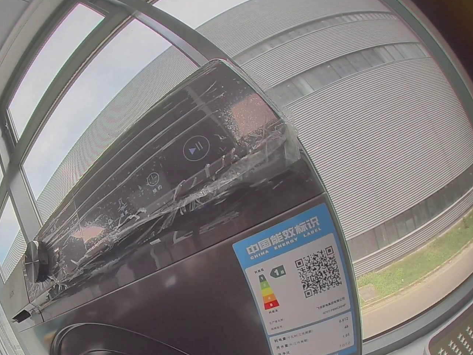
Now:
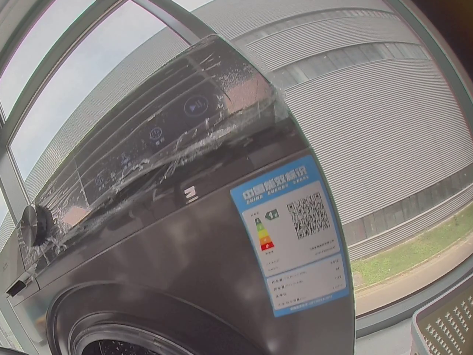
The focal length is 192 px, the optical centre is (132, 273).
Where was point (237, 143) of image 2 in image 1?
[241, 193]
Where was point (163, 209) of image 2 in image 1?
[162, 261]
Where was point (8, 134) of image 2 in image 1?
[21, 153]
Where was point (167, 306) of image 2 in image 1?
[167, 354]
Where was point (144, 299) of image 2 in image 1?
[143, 345]
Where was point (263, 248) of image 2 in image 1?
[267, 306]
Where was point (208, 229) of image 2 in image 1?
[208, 284]
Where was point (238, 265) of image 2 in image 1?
[240, 322]
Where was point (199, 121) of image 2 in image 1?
[199, 167]
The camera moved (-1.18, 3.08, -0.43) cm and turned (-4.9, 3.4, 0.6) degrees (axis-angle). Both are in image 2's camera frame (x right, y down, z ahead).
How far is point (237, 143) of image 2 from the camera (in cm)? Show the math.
In image 1: (241, 193)
Lens distortion: too large to triangulate
Depth ≈ 10.8 cm
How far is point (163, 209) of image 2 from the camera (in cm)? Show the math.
In image 1: (162, 261)
Lens distortion: small
Corrected for the turn = (162, 261) rotated by (4.9, -3.4, -0.6) degrees = (150, 244)
Disparity in y = 244 - 209 = 35 px
Pixels from centre = 244 - 273 = -29 px
Depth = (focal length * move down - pixels from centre * move ahead) / disparity = (192 * 3.08 - (-29) * (-0.43)) / 35 = (591.36 - 12.47) / 35 = 578.89 / 35 = 16.5 cm
